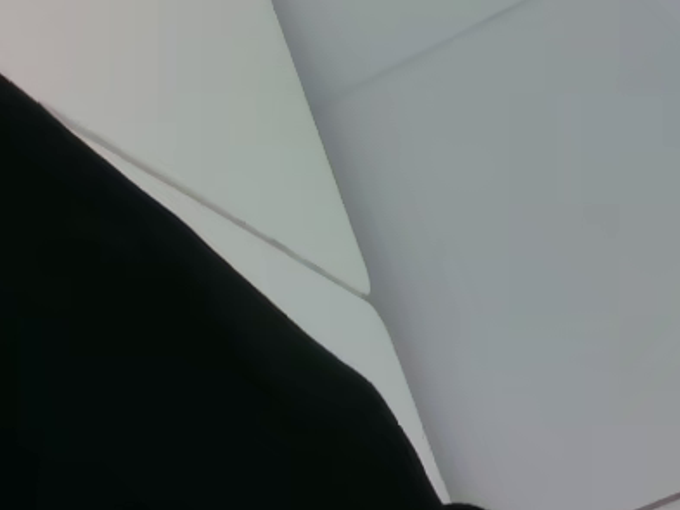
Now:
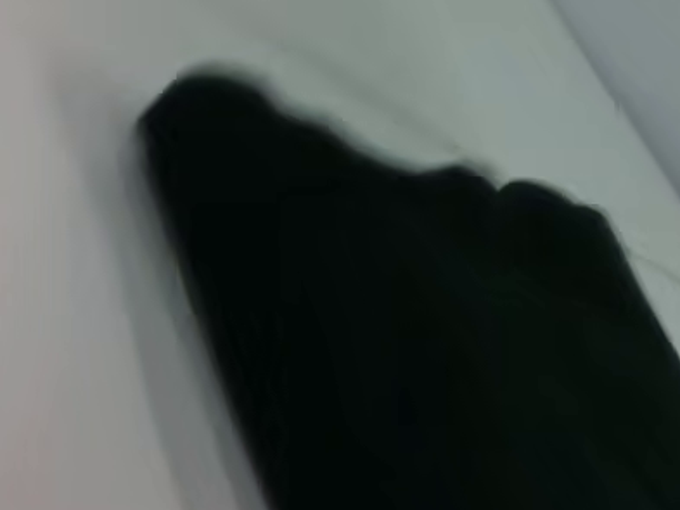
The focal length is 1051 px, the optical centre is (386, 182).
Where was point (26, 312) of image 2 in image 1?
out of view
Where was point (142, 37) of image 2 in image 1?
out of view
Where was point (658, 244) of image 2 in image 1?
[229, 166]
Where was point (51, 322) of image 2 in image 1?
out of view
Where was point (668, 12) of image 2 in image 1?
out of view
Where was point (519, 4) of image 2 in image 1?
out of view
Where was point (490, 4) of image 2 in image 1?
out of view
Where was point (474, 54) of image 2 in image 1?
out of view
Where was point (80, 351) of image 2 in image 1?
out of view
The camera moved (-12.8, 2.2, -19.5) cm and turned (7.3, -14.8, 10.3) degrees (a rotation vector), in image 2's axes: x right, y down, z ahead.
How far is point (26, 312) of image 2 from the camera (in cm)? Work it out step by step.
Same point in image 1: out of view, so can't triangulate
Depth ≈ 22.0 cm
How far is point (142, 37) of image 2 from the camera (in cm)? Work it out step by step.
Same point in image 1: out of view, so can't triangulate
Depth ≈ 34.0 cm
